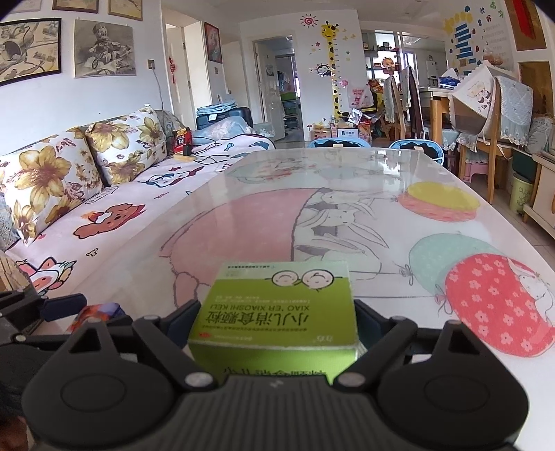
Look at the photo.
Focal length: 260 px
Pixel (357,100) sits 313 cm from the camera.
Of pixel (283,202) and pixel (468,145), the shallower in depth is pixel (283,202).
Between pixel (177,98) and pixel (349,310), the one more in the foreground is pixel (349,310).
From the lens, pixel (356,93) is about 308 cm away.
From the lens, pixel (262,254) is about 25 cm away.
